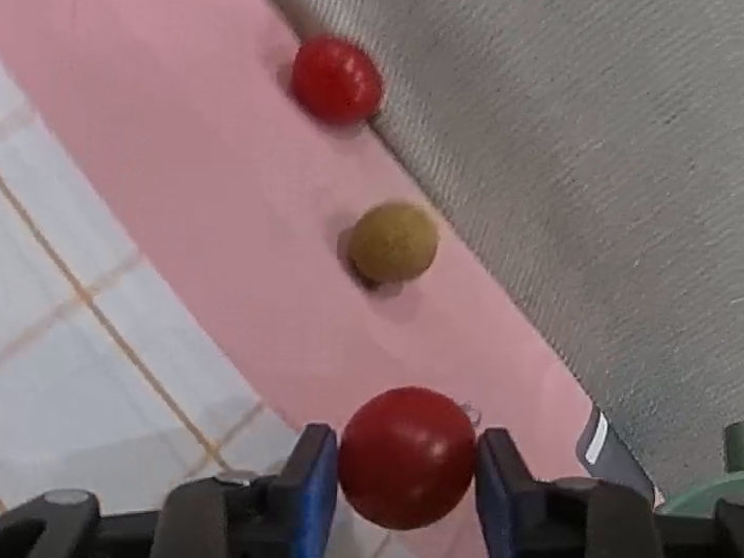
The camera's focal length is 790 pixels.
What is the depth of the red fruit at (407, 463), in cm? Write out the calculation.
Physical size ≈ 2.6 cm
Edge pixels: (407, 386), (407, 529)
Apparent size = 529 - 386 = 143 px
Distance = focal length * physical size / apparent size = 790 * 2.6 / 143 = 14.4 cm
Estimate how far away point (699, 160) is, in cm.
26.3
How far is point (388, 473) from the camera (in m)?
0.13
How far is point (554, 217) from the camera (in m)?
0.28
